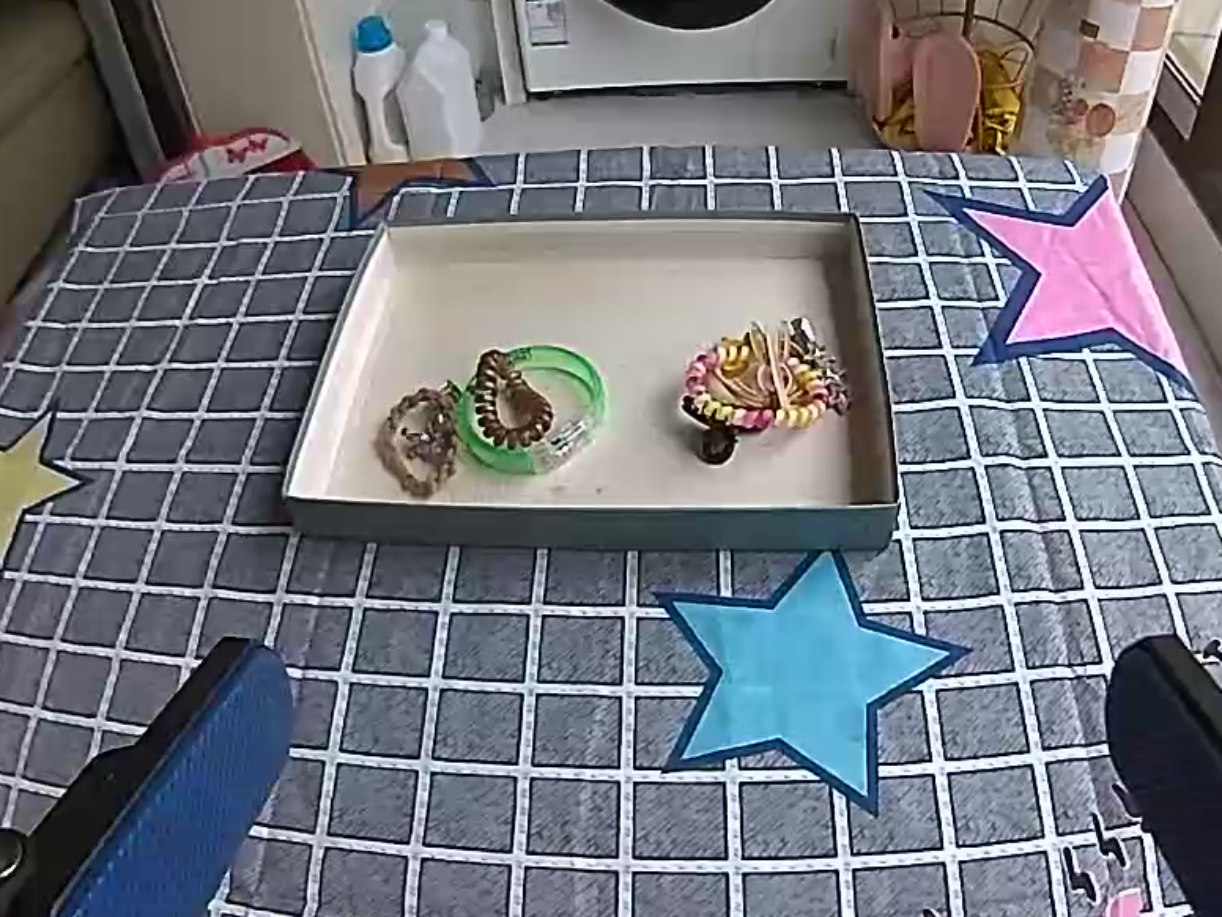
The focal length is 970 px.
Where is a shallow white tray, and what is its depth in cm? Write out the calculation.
Location: (638, 295)
Edges: (315, 382), (884, 382)
Apparent size = 884 - 315 = 569 px
Physical size ≈ 30.3 cm
Depth = focal length × physical size / apparent size = 970 × 30.3 / 569 = 51.7 cm
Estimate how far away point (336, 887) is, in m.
0.335
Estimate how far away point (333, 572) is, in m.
0.442
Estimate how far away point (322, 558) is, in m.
0.446
